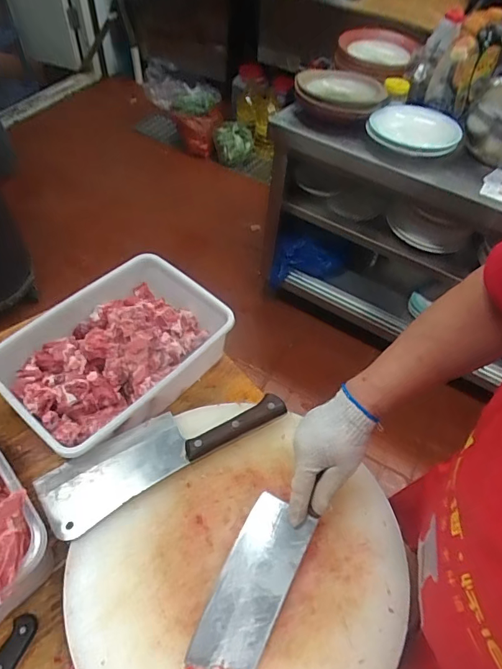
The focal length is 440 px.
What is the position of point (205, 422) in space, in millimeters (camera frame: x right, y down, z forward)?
(-66, 128, 642)

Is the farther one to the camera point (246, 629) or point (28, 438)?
point (28, 438)

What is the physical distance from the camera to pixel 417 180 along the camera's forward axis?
4.398 feet

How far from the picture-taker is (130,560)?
54.2cm

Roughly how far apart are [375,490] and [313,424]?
5.38 inches

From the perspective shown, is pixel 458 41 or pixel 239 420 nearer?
pixel 239 420

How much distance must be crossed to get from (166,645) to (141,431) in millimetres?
262

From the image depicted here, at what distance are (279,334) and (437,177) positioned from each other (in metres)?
0.81

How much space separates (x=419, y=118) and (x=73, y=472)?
1369mm

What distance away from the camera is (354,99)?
144.9 cm

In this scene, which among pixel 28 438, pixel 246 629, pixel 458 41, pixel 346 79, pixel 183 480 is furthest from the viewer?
pixel 346 79

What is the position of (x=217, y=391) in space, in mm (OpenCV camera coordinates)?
(-59, 101, 789)

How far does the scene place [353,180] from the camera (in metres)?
1.61

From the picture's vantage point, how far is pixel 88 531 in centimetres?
55.5

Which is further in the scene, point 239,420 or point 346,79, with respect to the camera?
point 346,79

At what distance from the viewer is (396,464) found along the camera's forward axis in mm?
1518

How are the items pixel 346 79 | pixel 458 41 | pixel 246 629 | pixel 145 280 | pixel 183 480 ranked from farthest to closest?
pixel 346 79 → pixel 458 41 → pixel 145 280 → pixel 183 480 → pixel 246 629

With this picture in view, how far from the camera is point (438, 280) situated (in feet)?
5.71

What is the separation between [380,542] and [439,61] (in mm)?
1548

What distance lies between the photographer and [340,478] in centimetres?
54.0

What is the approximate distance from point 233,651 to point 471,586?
289 mm

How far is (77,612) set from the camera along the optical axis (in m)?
0.51

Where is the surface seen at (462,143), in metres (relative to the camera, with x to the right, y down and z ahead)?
(0.630, -0.569, 1.326)
